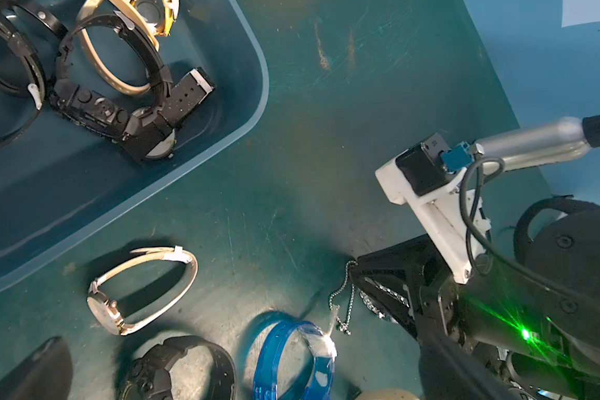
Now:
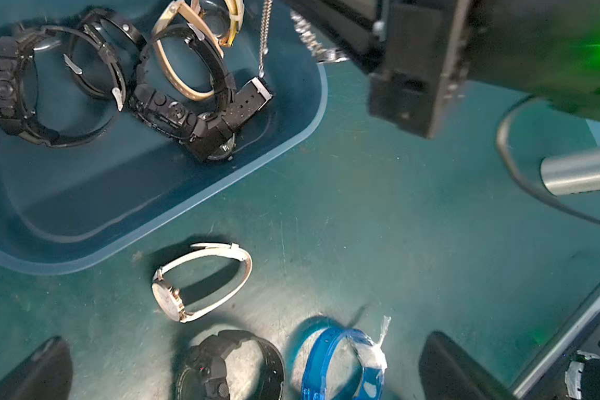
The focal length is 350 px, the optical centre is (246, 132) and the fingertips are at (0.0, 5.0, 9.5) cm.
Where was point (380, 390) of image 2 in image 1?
[332, 378]
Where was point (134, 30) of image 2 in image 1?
[53, 18]
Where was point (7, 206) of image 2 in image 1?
out of view
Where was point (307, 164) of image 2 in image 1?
[252, 157]
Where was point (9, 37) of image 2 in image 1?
out of view
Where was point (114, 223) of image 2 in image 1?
[40, 234]
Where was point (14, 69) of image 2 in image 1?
out of view
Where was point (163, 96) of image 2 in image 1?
[87, 92]
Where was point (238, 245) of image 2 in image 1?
[182, 246]
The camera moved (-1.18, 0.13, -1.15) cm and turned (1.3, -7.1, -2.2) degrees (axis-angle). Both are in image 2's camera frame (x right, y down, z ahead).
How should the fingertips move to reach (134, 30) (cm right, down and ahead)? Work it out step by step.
Match in image 1: (53, 18)
Lens distortion: small
Corrected for the turn = (53, 18) rotated by (-1.3, 7.1, 2.2) degrees = (111, 27)
Parallax in x = 111 − 134 = -23 px
Pixels from centre = 111 − 246 = -135 px
Depth = (focal length × move right − pixels from centre × move ahead) ÷ parallax = (350 × (-1.18) − (-135) × (-1.15)) ÷ (-23) = (-413 − 155.25) ÷ (-23) = -568.25 ÷ (-23) = 24.7 cm
Right of the camera ≈ -7.9 cm
Down from the camera ≈ -6.8 cm
Offset = (right, down, depth) − fingertips = (-7.9, -6.8, 24.7) − (0.0, 5.0, 9.5) = (-7.9, -11.8, 15.2) cm
Between the fingers? no
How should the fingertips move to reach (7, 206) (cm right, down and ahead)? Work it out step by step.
Match in image 1: out of view, so can't triangulate
Depth ≈ 22.0 cm
Right of the camera ≈ -15.1 cm
Down from the camera ≈ 4.3 cm
Offset = (right, down, depth) − fingertips = (-15.1, 4.3, 22.0) − (0.0, 5.0, 9.5) = (-15.1, -0.7, 12.5) cm
Between the fingers? no
